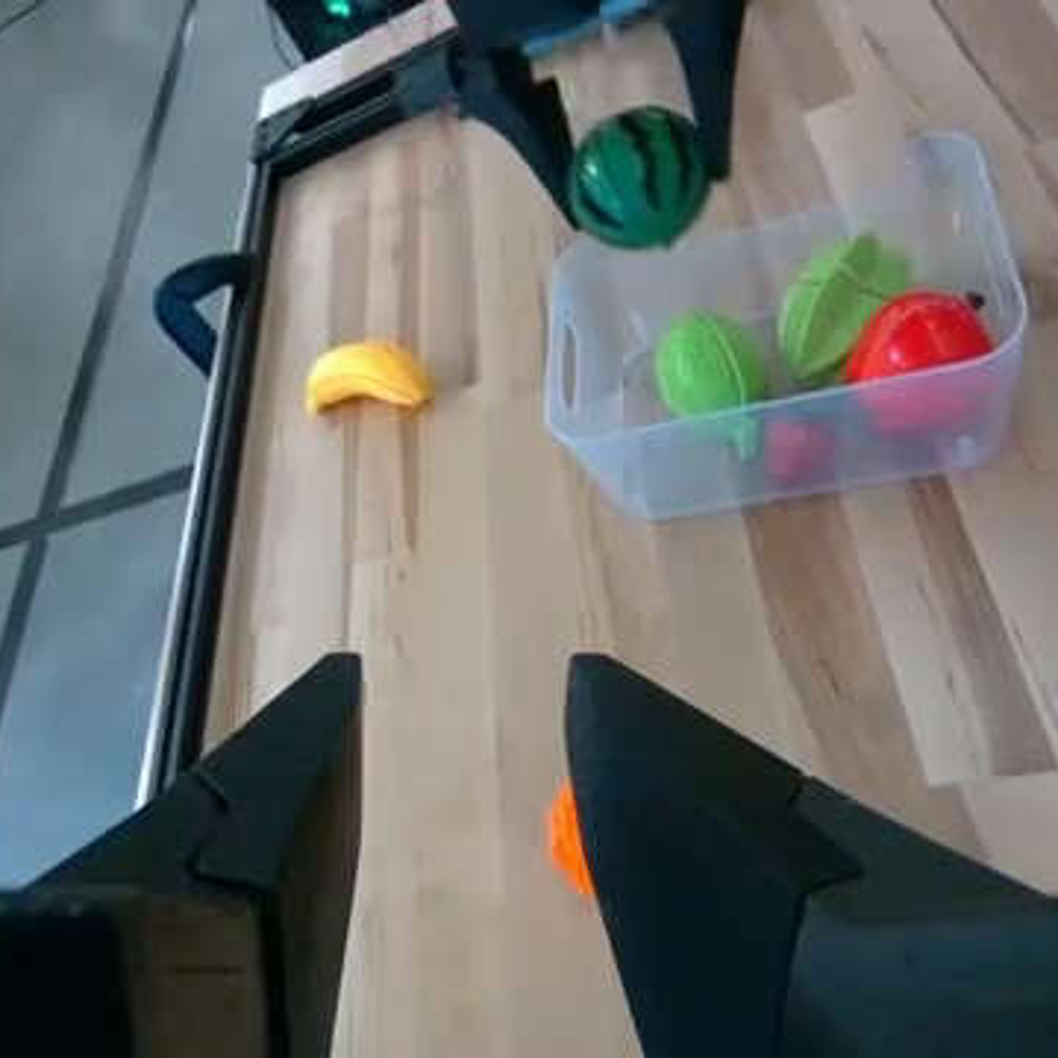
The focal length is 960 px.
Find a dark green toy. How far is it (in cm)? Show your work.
Pixel: (639, 174)
Opposite edges: (639, 110), (639, 248)
Size in pixels = 248 - 110 = 138 px
True size: about 5.6 cm
Distance from the camera = focal length * true size / size in pixels = 960 * 5.6 / 138 = 39.0 cm
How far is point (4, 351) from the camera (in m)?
2.908
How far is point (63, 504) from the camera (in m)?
2.331
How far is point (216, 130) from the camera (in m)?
3.008
